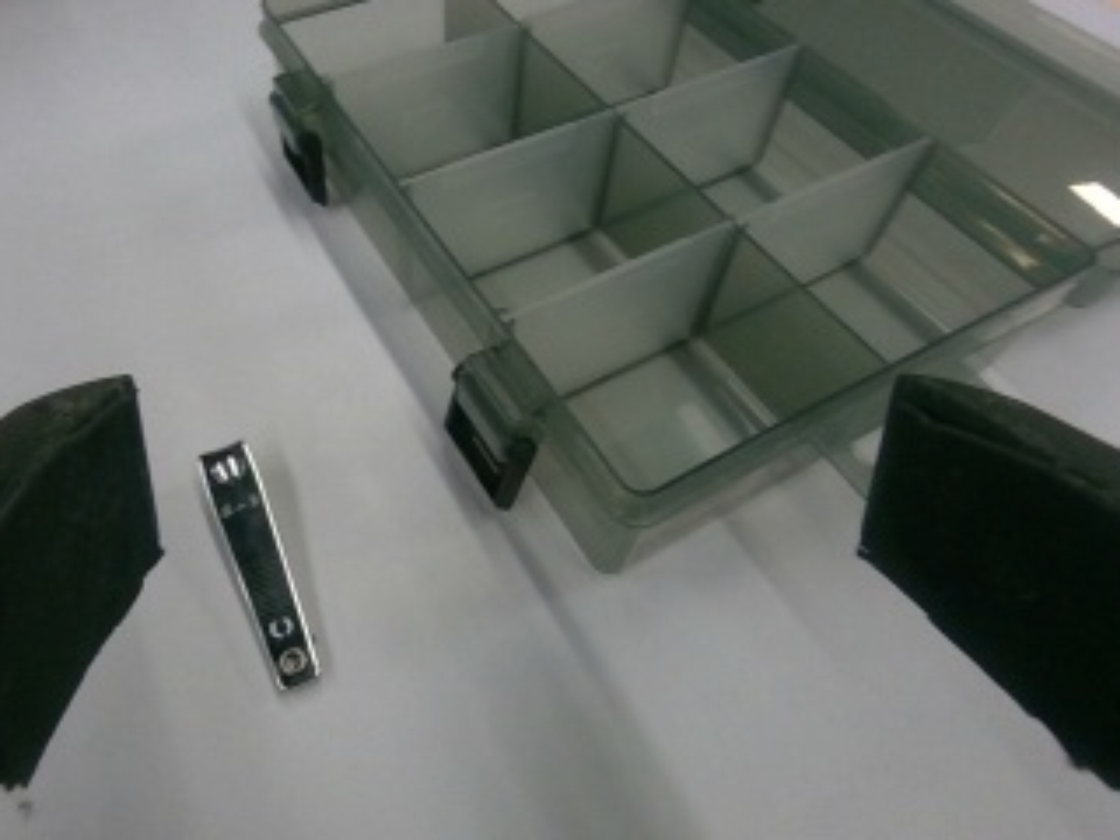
**From the organizer box near [691, 264] to the flat metal clip near [260, 565]: what is the 3D move in camera-relative left/right, up/down and forward/back? Answer in metres.**
Left 0.097 m, down 0.067 m and back 0.013 m.

**Is the flat metal clip thinner than 0.029 m in width? Write 1 for yes and 0 for no.**
1

